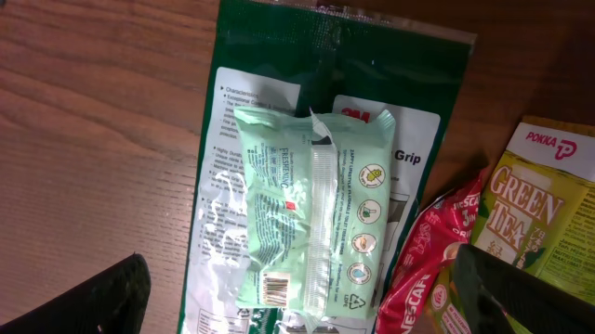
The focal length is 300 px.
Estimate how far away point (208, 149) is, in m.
0.183
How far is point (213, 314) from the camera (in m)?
0.206
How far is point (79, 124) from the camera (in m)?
0.196
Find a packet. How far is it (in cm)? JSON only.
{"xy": [441, 231], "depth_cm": 17.2}
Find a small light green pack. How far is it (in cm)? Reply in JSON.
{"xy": [317, 157], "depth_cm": 14.5}
